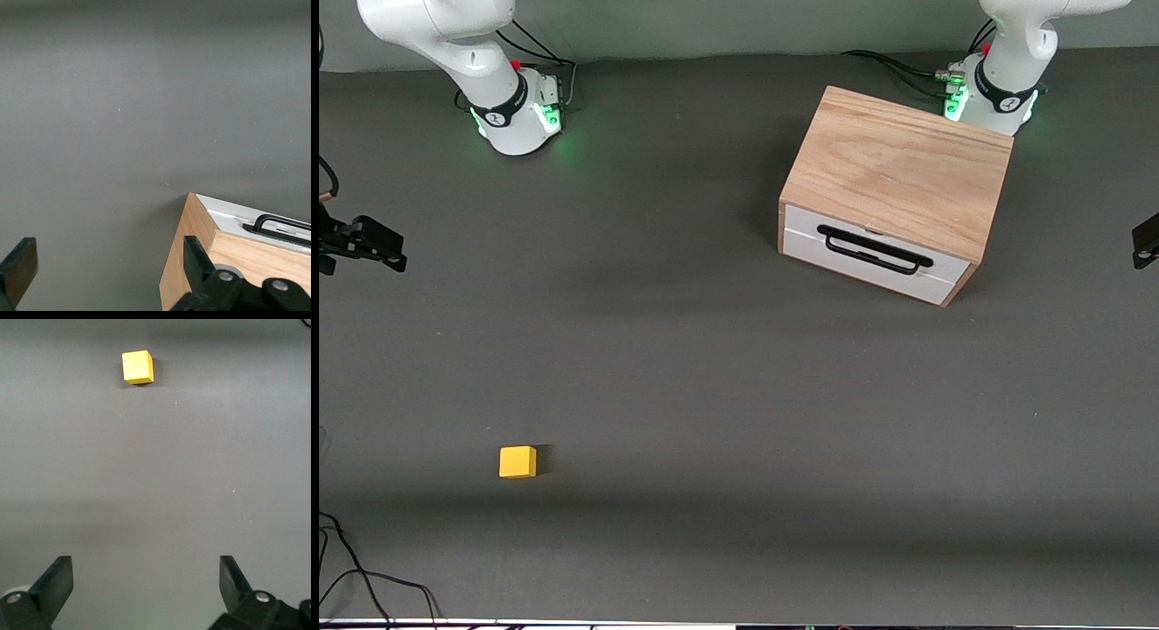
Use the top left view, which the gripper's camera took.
Query: Should the TCP slide left or right to align with the handle at (295,224)? Format: JSON
Result: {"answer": "right"}
Query: Teleop check — nudging the hand 25 inches forward, would it still be short of the handle at (295,224)? Format: JSON
Result: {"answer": false}
